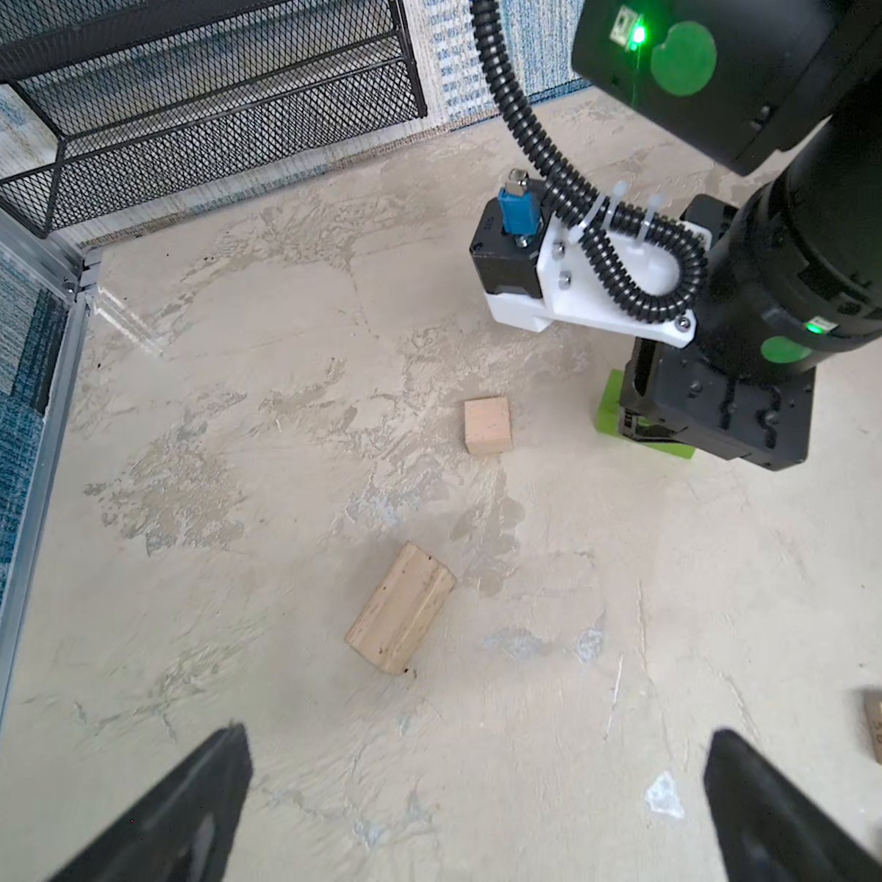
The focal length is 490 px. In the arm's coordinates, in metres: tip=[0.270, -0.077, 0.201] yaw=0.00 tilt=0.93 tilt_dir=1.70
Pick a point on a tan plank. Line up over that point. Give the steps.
Tan plank: at (400, 607)
Going straight down, the gripper lands at: (534, 692)
Error right in the picture: about -0.069 m
Error up in the picture: about 0.040 m
Picture right, in the arm's axes = (cos(yaw), sin(yaw)) = (cos(0.00), sin(0.00)) = (1.000, 0.000)
Picture up, in the arm's axes = (-sin(yaw), cos(yaw)) = (0.000, 1.000)
Move = error right * picture right + error up * picture up = -0.069 * (1.000, 0.000) + 0.040 * (0.000, 1.000) = (-0.069, 0.040) m
New position = tip + move = (0.270, -0.077) + (-0.069, 0.040) = (0.201, -0.037) m
Distance to move = sqrt((-0.069)^2 + 0.040^2) = 0.080 m
Already lined up (within 0.02 m)? 0.080 >= 0.02, so no
